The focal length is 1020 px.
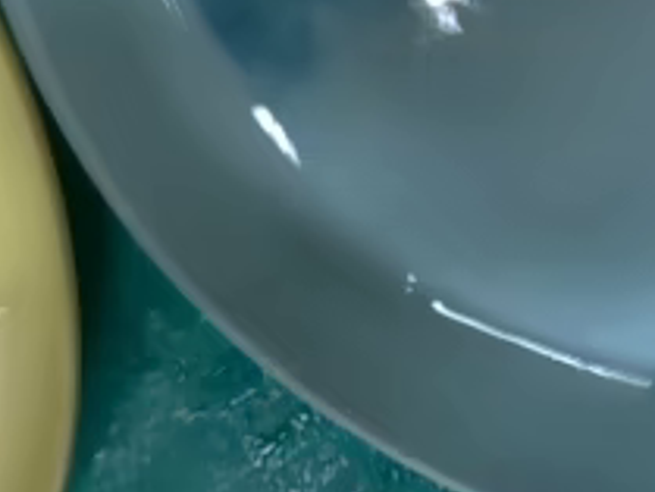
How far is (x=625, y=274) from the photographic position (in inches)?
5.61

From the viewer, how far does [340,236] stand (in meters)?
0.139

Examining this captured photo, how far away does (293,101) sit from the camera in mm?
136

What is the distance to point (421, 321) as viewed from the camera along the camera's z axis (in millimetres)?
140

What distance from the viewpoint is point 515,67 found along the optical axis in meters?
0.135

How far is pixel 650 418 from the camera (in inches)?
5.65

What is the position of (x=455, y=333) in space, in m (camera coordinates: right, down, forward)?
(0.016, 0.012, 0.141)

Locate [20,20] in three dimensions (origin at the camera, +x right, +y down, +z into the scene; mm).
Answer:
(-37, -28, 121)

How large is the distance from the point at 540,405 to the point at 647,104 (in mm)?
40

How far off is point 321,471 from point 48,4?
0.078 metres

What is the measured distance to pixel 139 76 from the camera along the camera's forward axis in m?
0.129

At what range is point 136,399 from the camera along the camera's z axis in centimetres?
15.2

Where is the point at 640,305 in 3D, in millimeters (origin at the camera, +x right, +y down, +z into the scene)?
(39, 8, 144)

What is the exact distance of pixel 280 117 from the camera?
0.136 meters

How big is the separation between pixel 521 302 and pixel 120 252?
0.055 m
